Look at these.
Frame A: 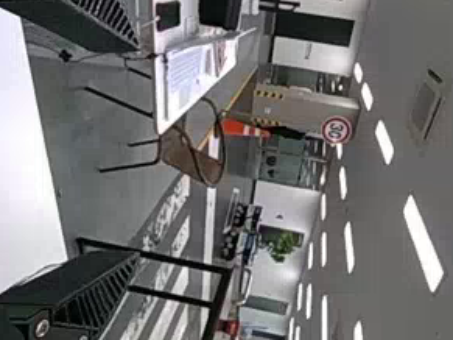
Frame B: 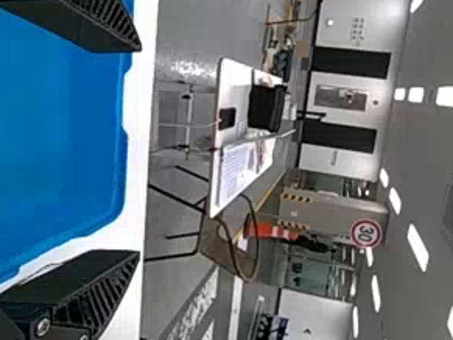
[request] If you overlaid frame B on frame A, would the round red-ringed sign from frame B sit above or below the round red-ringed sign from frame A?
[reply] below
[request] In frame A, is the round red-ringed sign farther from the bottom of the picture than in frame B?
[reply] yes
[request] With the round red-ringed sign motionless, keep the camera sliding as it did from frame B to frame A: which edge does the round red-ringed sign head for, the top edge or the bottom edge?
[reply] the top edge
